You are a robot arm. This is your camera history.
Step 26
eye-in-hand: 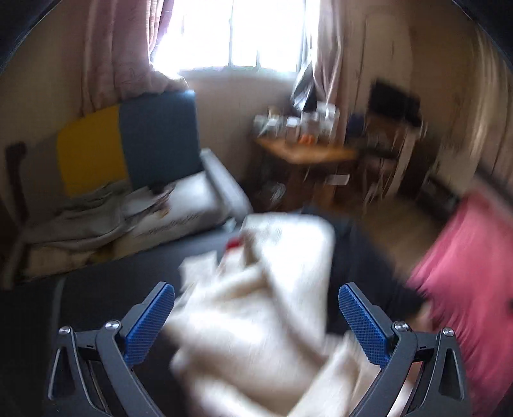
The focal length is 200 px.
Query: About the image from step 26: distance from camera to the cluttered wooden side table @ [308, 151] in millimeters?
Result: 1104
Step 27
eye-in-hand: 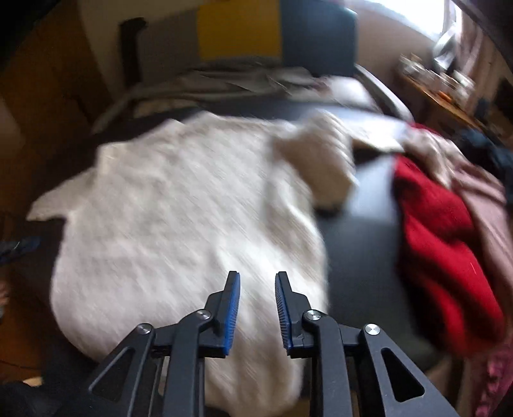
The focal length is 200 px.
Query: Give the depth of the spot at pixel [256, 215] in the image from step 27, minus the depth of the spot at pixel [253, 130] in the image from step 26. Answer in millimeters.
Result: -919
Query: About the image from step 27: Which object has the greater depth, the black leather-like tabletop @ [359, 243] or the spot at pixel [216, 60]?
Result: spot at pixel [216, 60]
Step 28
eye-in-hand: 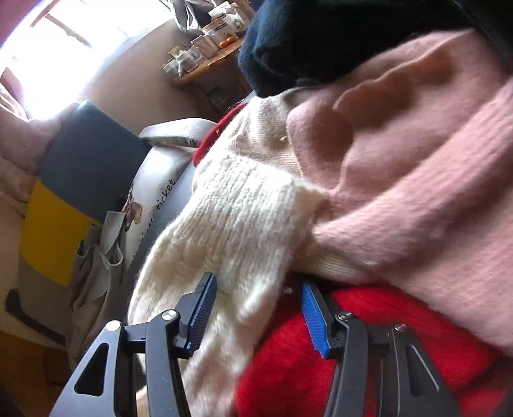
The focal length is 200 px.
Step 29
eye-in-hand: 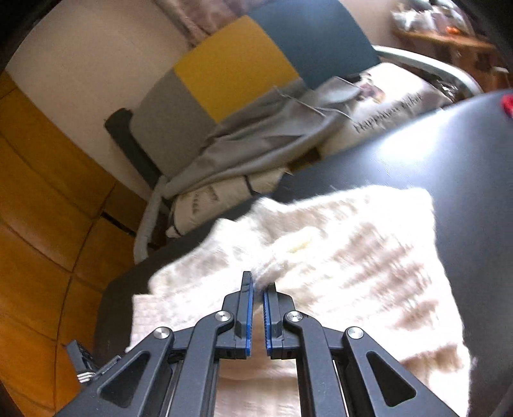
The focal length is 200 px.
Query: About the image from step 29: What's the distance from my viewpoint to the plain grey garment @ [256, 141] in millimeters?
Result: 567
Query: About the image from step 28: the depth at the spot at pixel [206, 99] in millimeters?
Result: 960
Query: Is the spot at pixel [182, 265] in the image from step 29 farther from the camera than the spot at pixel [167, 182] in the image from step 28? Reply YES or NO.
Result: NO
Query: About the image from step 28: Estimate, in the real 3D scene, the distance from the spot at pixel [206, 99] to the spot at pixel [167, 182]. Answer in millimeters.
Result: 750
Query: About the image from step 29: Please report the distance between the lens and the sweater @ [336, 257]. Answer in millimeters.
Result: 172
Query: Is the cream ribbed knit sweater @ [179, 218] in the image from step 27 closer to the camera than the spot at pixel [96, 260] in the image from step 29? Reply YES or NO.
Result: YES
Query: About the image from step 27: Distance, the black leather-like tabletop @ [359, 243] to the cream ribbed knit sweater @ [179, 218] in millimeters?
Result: 227
